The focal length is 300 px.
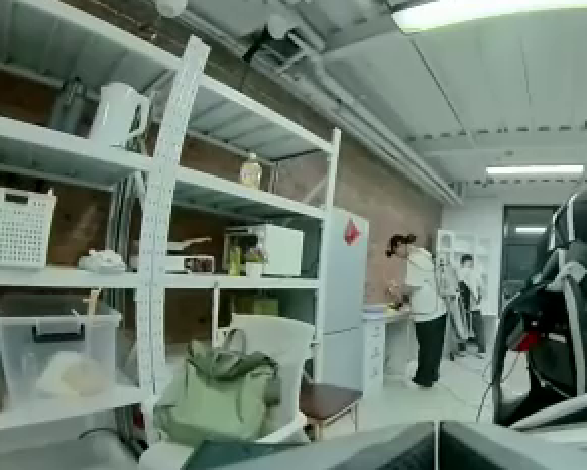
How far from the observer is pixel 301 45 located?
201.3 centimetres

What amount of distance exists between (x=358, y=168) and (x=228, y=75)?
1.650 m

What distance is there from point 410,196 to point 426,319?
2.169m

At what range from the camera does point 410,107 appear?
9.939 ft

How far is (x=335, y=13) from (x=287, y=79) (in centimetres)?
59.8

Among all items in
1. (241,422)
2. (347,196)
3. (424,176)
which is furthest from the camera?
(424,176)

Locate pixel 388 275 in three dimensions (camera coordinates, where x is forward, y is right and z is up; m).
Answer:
(3.673, 1.149, -0.499)

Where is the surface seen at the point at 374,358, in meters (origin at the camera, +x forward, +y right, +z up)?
(2.453, 0.637, -1.066)

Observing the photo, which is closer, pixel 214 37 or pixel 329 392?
pixel 329 392

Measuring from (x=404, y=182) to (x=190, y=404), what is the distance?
3.786 meters

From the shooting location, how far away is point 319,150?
197.1 centimetres

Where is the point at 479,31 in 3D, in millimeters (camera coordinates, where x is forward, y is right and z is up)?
(1743, 1163, 1554)

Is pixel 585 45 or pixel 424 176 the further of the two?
pixel 424 176

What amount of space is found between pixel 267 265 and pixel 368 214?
2.045 meters

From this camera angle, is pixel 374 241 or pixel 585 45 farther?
pixel 374 241

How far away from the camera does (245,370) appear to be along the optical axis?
117.0 centimetres

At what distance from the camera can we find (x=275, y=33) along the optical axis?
1699mm

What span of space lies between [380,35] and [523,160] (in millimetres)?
2851

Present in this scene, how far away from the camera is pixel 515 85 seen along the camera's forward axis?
2.116 meters

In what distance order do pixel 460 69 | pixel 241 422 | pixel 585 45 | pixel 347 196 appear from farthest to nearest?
pixel 347 196
pixel 460 69
pixel 585 45
pixel 241 422

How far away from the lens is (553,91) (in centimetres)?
196.1

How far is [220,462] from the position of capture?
501 mm

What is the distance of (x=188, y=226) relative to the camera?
1987 millimetres
